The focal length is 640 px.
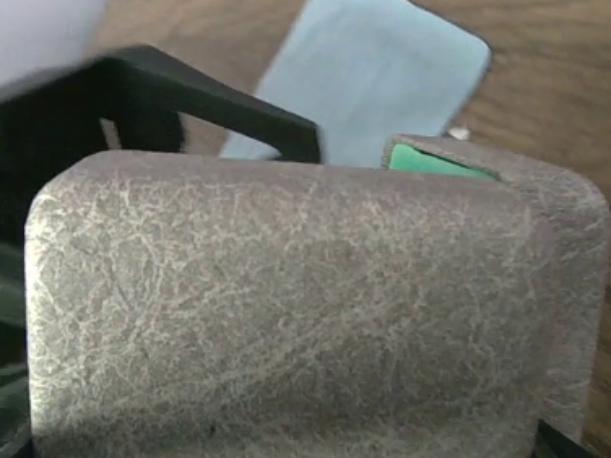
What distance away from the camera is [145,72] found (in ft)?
0.67

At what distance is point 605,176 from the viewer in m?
0.19

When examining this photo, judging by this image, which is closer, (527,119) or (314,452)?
(314,452)

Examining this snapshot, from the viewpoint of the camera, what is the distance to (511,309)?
0.07 metres

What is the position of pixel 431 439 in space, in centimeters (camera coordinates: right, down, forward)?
(1.5, 2.5, 7.8)

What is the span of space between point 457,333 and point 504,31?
0.624 feet

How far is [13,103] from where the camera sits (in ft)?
0.57

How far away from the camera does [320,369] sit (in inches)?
2.98

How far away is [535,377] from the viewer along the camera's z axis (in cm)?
7.8

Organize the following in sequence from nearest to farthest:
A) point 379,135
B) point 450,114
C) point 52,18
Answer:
point 450,114
point 379,135
point 52,18

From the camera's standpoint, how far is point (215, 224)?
74 millimetres

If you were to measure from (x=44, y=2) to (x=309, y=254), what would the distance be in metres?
0.71

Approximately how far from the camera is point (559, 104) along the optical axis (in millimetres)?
211

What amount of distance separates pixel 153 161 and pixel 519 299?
47mm

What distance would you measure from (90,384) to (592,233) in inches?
2.75

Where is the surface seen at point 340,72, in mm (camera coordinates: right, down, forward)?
(16, -76, 307)

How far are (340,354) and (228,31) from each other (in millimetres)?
370

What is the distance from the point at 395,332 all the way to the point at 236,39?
1.167 feet

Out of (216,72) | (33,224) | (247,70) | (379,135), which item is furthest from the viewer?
(216,72)

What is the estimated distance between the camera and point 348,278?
74mm

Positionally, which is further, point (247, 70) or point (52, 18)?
point (52, 18)

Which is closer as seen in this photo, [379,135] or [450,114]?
[450,114]

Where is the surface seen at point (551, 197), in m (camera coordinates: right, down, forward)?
(0.035, -0.005, 0.093)
